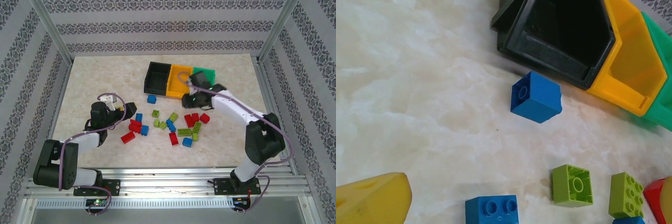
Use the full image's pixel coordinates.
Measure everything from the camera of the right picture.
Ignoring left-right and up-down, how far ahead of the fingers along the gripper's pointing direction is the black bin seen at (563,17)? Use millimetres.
318
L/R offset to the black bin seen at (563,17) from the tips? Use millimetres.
42 right
